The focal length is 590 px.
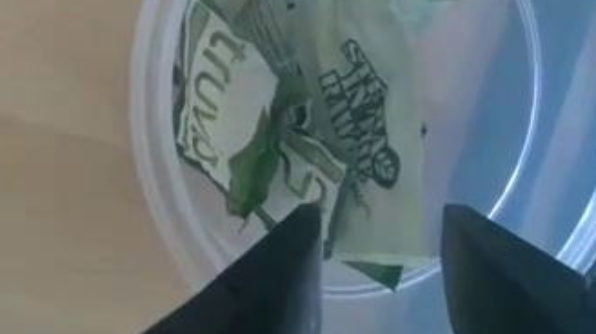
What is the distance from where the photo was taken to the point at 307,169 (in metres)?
0.118

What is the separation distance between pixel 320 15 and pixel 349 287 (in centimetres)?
5.6

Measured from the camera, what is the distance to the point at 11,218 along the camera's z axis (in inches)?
6.44

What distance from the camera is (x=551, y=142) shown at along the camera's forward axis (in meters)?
0.142

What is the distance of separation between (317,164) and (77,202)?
8.4 centimetres

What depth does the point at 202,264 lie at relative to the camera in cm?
9.8

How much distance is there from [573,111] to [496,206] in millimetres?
29

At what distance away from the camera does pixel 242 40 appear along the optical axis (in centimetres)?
11.5

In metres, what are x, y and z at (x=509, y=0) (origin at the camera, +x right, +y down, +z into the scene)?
(0.051, -0.040, 0.138)

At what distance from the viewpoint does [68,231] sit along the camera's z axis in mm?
169

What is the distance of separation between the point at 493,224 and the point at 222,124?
0.054 metres

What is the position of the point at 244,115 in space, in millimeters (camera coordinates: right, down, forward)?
(-10, -10, 116)

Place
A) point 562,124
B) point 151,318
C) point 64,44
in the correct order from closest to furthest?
point 562,124
point 64,44
point 151,318

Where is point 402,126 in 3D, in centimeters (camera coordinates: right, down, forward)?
(2.1, -0.8, 11.7)

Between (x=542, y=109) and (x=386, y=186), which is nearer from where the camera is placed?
(x=386, y=186)

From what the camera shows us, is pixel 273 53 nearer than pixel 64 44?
Yes

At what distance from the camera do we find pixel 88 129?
166mm

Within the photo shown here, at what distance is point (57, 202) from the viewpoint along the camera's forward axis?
0.167 m

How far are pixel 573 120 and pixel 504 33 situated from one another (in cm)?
2.7

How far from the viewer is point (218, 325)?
0.205 ft

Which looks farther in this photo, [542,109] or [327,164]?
[542,109]

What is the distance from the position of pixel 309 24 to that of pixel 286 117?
0.062 ft

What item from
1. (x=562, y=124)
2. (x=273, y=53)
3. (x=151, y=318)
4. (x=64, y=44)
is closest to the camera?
(x=273, y=53)
